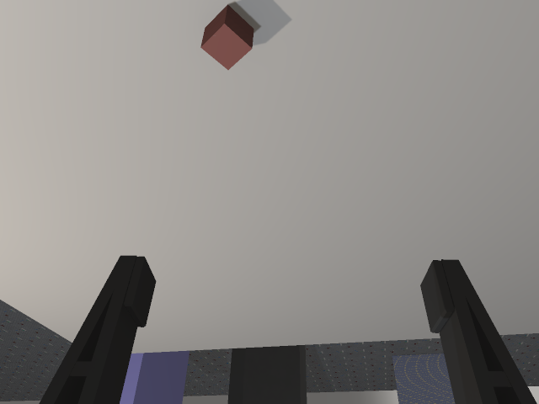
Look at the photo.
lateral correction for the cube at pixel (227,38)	left
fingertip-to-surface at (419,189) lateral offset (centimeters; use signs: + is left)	-16.9
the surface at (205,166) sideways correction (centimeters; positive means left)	8.9
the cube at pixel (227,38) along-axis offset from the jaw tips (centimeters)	24.8
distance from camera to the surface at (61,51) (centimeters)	37.4
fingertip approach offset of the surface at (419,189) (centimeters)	28.8
